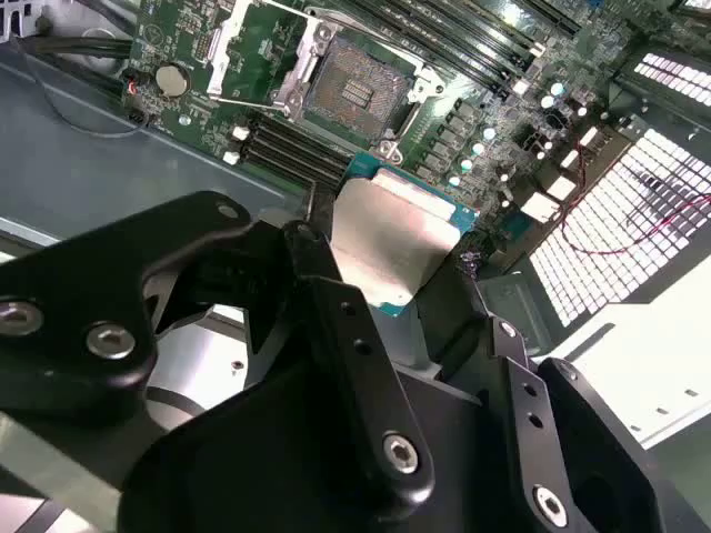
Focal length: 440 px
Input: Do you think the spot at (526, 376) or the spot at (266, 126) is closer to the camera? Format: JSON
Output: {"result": "spot at (526, 376)"}
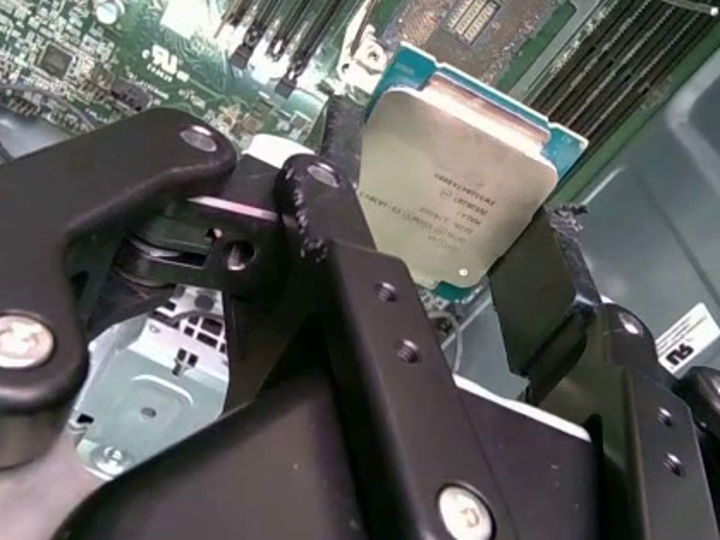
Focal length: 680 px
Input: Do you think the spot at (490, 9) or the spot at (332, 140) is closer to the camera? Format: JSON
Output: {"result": "spot at (332, 140)"}
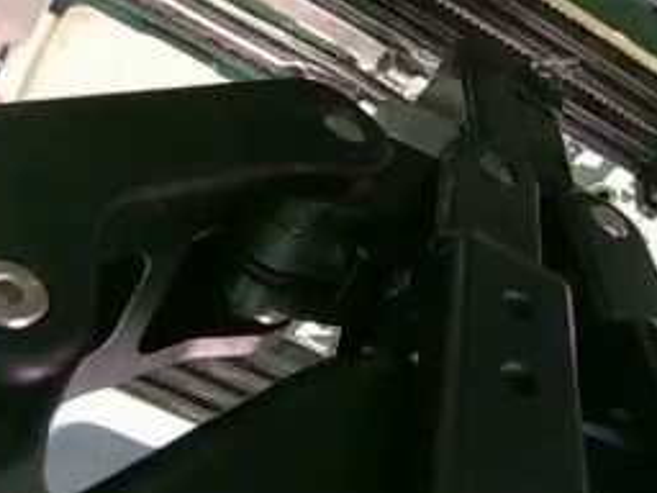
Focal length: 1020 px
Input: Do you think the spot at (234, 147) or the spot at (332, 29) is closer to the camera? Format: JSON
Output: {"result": "spot at (234, 147)"}
